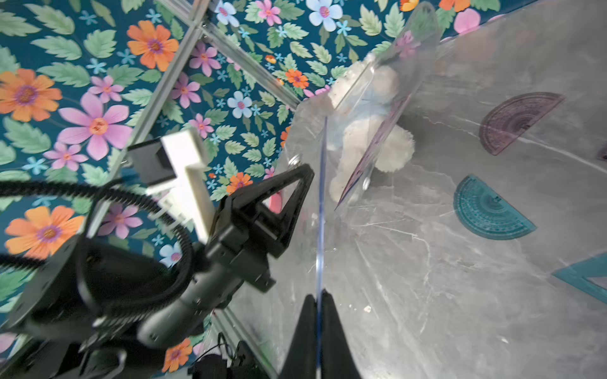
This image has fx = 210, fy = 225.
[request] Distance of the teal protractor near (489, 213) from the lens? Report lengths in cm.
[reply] That's 29.0 cm.
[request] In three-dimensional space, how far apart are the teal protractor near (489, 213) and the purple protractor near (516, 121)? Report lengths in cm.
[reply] Estimated: 13.2 cm.
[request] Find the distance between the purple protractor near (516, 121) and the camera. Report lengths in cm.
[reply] About 30.5 cm.
